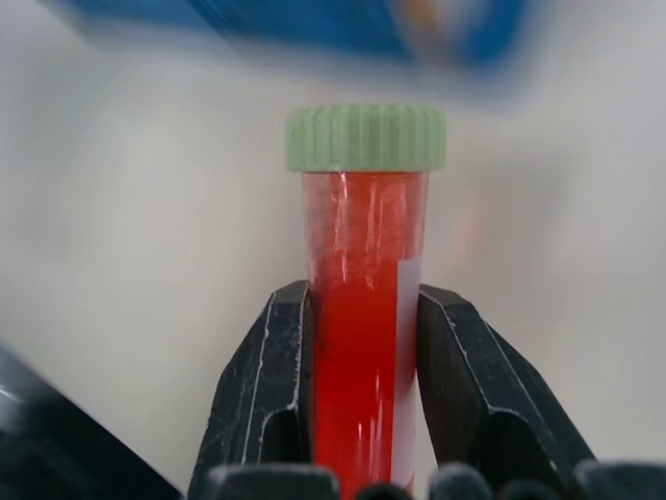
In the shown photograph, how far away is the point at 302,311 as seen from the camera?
79mm

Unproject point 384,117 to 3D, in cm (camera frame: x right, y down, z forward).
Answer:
(1.1, -2.5, 7.7)

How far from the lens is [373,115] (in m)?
0.077

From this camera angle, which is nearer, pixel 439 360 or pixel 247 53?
pixel 439 360

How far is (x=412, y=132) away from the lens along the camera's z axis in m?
0.079

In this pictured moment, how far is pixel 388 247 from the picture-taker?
0.269 ft

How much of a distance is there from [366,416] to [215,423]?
0.130 ft

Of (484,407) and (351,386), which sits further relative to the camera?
(351,386)

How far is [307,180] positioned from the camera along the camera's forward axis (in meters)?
0.085

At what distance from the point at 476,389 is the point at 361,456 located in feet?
0.130

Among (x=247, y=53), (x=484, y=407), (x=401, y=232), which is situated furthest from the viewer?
(x=247, y=53)

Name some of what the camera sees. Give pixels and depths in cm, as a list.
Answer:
- red tube [365,302]: 8.4 cm

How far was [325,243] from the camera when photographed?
8.4cm

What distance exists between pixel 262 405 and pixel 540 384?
43 millimetres

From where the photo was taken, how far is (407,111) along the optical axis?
7.8 cm

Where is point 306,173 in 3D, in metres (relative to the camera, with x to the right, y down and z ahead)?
(-0.004, -0.015, 0.084)

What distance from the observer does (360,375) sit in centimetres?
8.7
